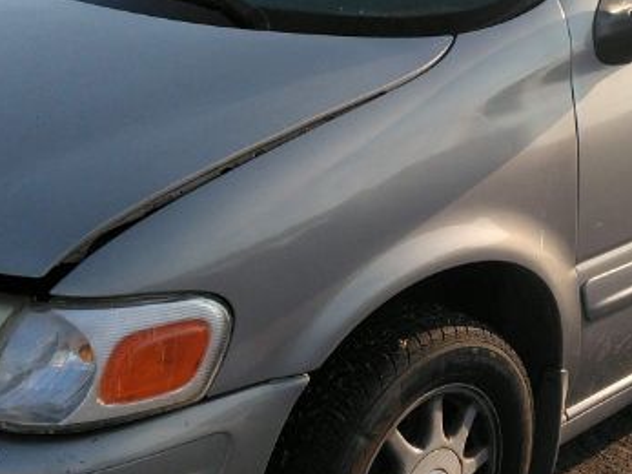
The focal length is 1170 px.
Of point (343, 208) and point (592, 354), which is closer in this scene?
point (343, 208)

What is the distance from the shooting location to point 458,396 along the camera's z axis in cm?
235

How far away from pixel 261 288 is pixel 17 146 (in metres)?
0.52

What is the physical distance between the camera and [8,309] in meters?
1.86

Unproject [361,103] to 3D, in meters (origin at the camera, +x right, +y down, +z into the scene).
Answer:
(0.09, -0.25, 2.16)

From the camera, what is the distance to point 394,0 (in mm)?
2493

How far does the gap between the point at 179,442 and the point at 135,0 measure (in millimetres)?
1219

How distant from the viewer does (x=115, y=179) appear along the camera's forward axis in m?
1.96

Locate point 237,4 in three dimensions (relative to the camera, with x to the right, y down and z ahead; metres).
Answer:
(-0.17, -0.51, 2.57)

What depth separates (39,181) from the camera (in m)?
1.99

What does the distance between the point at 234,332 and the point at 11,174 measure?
474mm

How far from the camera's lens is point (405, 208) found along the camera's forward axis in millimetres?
2130

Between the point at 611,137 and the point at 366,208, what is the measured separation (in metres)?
0.70

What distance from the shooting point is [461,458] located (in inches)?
94.5

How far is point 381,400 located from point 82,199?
0.64 meters

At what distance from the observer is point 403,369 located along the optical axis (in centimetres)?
214

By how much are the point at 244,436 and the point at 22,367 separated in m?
0.38

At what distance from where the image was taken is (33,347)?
1836 millimetres

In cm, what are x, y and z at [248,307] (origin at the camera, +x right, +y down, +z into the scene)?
(-11, 12, 194)
